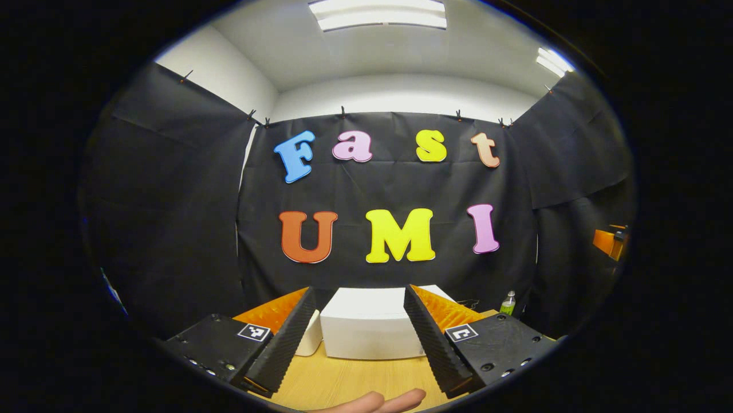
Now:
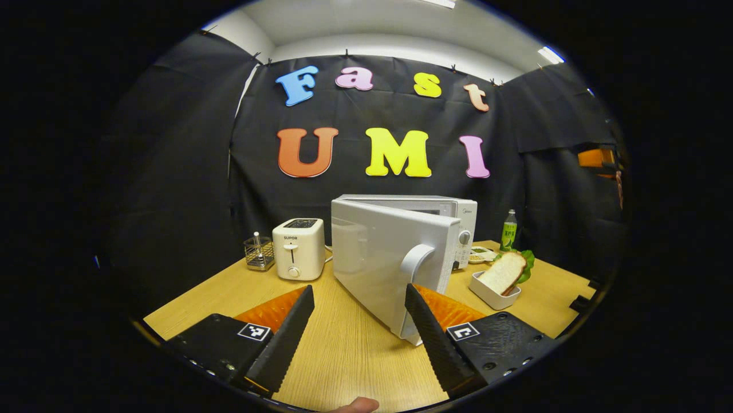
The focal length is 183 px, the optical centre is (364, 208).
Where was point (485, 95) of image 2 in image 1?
[495, 144]
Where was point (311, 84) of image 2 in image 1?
[309, 155]
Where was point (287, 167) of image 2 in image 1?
[291, 252]
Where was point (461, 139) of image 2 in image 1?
[469, 210]
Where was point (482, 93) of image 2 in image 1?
[491, 143]
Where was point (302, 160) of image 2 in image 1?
[303, 246]
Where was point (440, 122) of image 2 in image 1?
[446, 193]
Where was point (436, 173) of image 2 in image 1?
[440, 255]
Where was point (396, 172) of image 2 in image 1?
[397, 258]
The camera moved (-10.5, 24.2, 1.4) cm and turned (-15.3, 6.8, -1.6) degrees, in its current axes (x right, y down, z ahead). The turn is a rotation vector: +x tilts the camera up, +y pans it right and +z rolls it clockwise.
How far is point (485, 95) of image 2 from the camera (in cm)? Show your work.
Same point in image 1: (495, 144)
Lens distortion: too large to triangulate
Estimated depth: about 86.5 cm
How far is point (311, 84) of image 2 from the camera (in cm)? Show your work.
Same point in image 1: (309, 155)
Lens distortion: too large to triangulate
Estimated depth: about 81.9 cm
